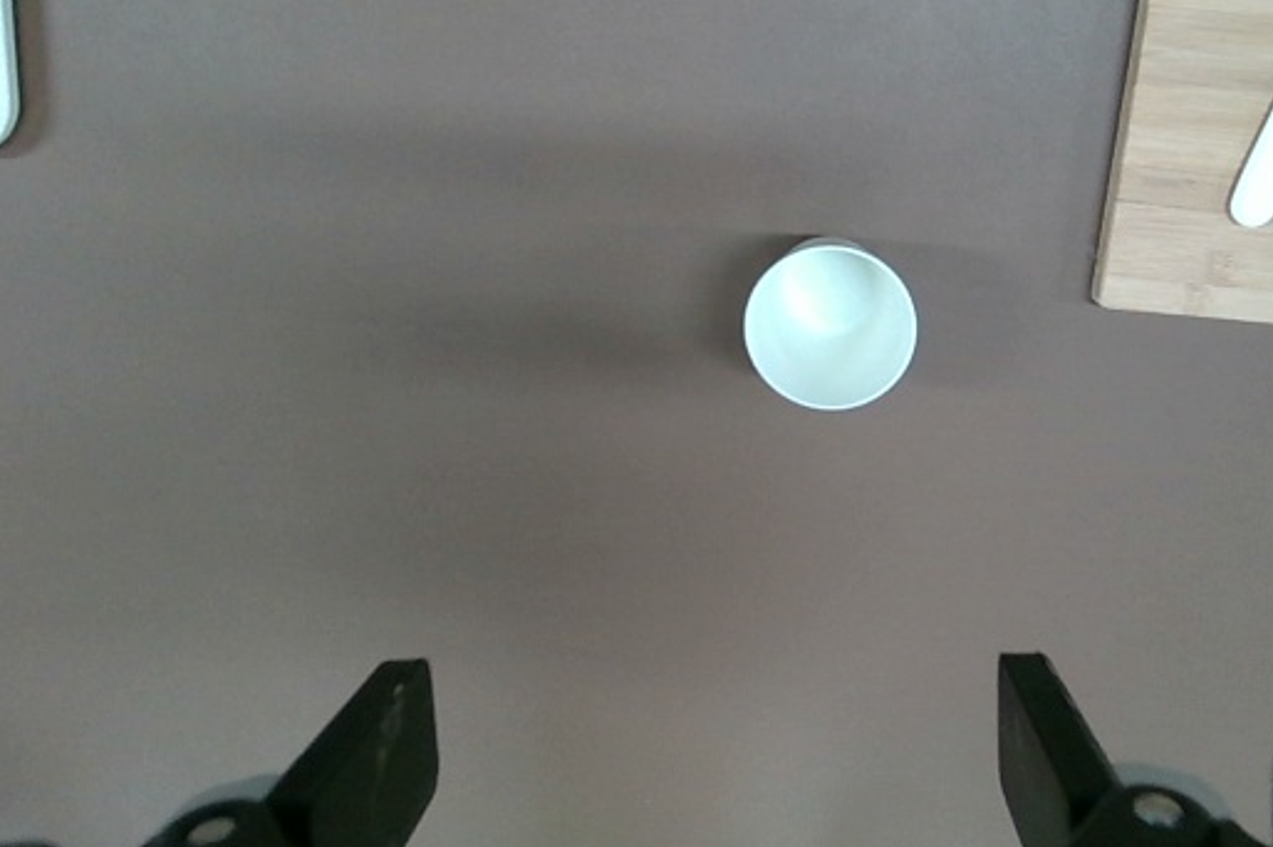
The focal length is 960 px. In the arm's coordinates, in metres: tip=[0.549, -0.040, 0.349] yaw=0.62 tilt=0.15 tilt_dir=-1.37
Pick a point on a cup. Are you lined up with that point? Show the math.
Cup: pixel (830, 315)
Spot straight below the gripper: (789, 273)
Offset right in the picture ≈ 0.022 m
Offset up in the picture ≈ -0.022 m
Picture right, in the arm's axes = (cos(yaw), sin(yaw)) = (cos(0.62), sin(0.62)) = (0.814, 0.581)
Picture up, in the arm's axes = (-sin(yaw), cos(yaw)) = (-0.581, 0.814)
Move = offset right * picture right + offset up * picture up = 0.022 * (0.814, 0.581) + (-0.022) * (-0.581, 0.814) = (0.031, -0.005) m
New position = tip + move = (0.549, -0.040) + (0.031, -0.005) = (0.580, -0.045) m
Length of the move = sqrt(0.031^2 + (-0.005)^2) = 0.031 m
Lined up (within 0.02 m)? 0.031 >= 0.02, so no
